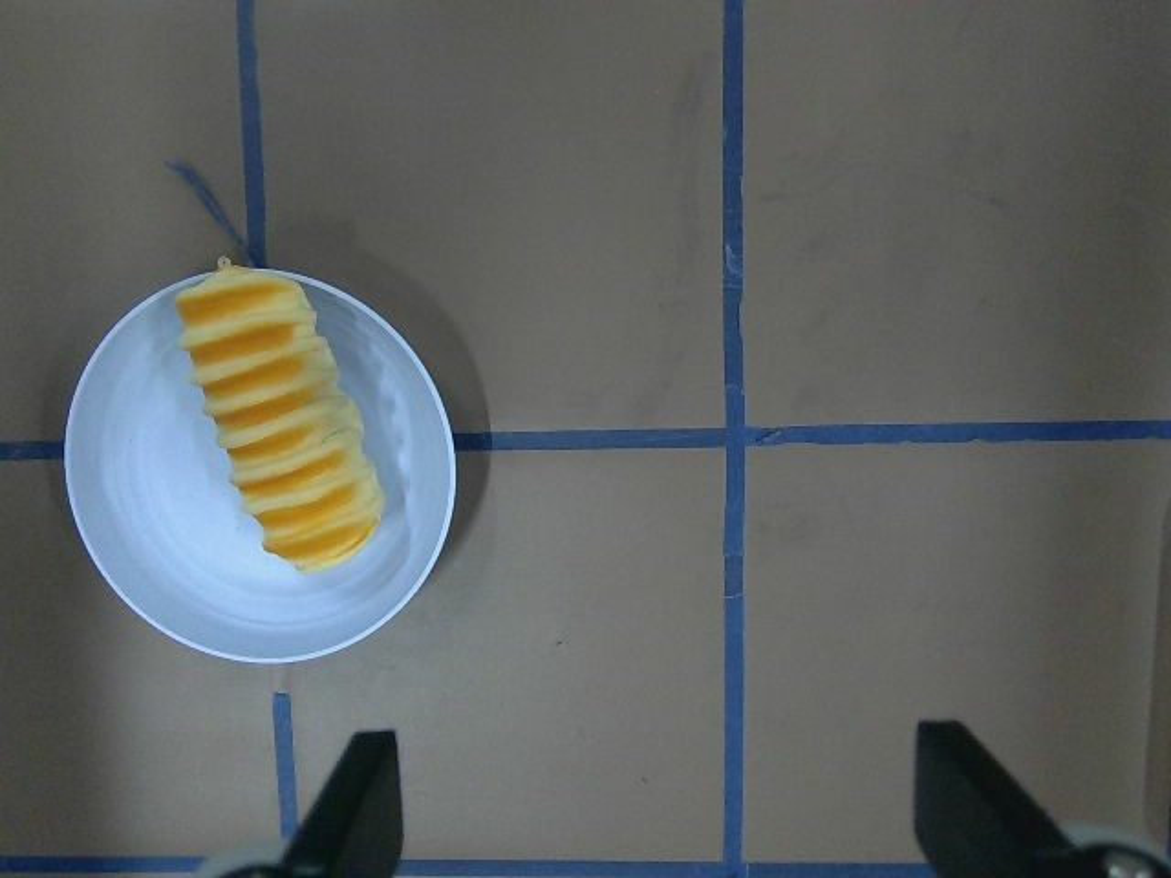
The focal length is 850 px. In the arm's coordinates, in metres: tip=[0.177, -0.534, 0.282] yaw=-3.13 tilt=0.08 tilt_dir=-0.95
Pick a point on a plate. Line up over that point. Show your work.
Plate: pixel (169, 535)
Spot straight below the gripper: (639, 522)
Error right in the image ≈ -0.250 m
Error up in the image ≈ -0.001 m
Image right, in the arm's axes = (cos(yaw), sin(yaw)) = (cos(-3.13), sin(-3.13)) = (-1.000, -0.012)
Image up, in the arm's axes = (-sin(yaw), cos(yaw)) = (0.012, -1.000)
Move = error right × image right + error up × image up = -0.250 × (-1.000, -0.012) + (-0.001) × (0.012, -1.000) = (0.250, 0.004) m
Target = tip + move = (0.177, -0.534) + (0.250, 0.004) = (0.427, -0.530) m
Distance to move = √(0.250² + 0.004²) = 0.250 m
Lined up already (within 0.02 m)? 0.250 ≥ 0.02, so no
